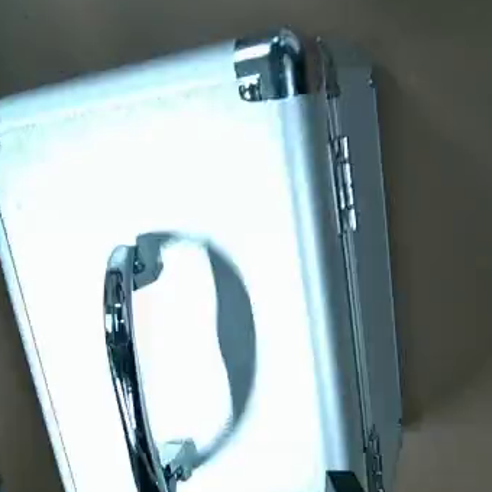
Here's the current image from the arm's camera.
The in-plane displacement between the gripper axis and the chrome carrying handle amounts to 1.8 centimeters to the left and 5.1 centimeters up.
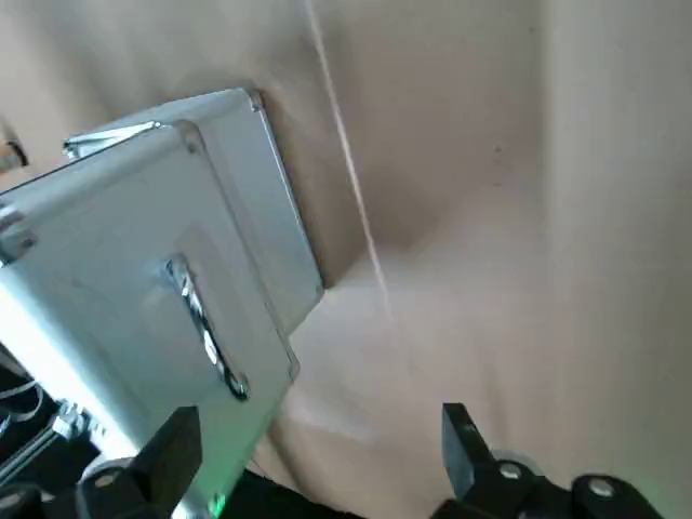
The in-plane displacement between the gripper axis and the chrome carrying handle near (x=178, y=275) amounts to 10.7 centimeters to the left and 3.0 centimeters up.
